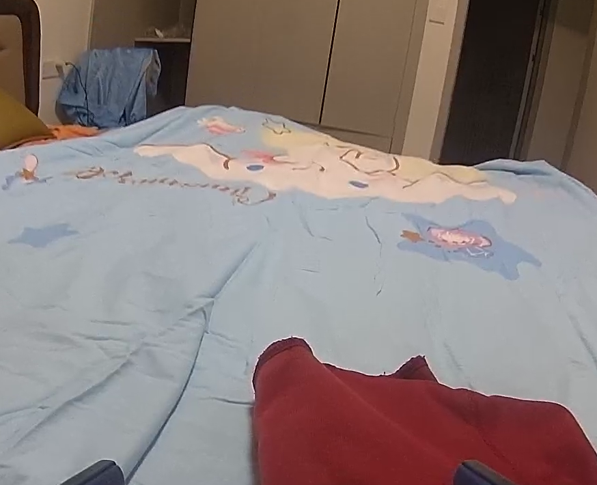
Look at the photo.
<question>Give a pixel on the light blue bedspread, and its distance along the optical axis in m.</question>
<answer>[9, 315], 0.4 m</answer>
<question>What is the depth value of point [284, 33] in m? Just the number.</question>
<answer>2.7</answer>
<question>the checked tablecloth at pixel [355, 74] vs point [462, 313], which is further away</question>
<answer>Not visible.</answer>
<question>Point to a wardrobe.</question>
<answer>[302, 1]</answer>
<question>I'd like the distance from the camera to the dark red garment at pixel [391, 452]. Answer in m. Just the number.</question>
<answer>0.3</answer>
<question>How far is point [348, 112] from where the picture was taken in m? Just the number.</question>
<answer>2.7</answer>
